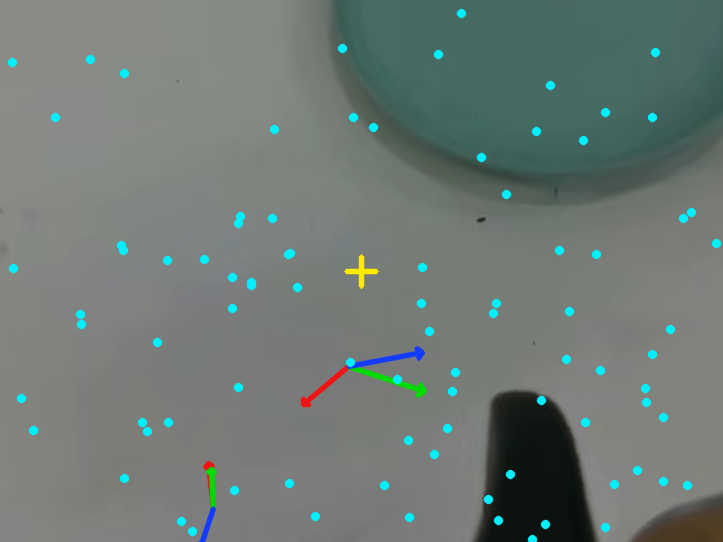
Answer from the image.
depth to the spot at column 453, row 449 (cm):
43.8
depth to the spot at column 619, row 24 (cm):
50.8
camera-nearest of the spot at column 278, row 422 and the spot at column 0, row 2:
spot at column 278, row 422
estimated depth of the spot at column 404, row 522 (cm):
42.9
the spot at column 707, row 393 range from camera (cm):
43.9
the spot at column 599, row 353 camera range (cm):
44.9
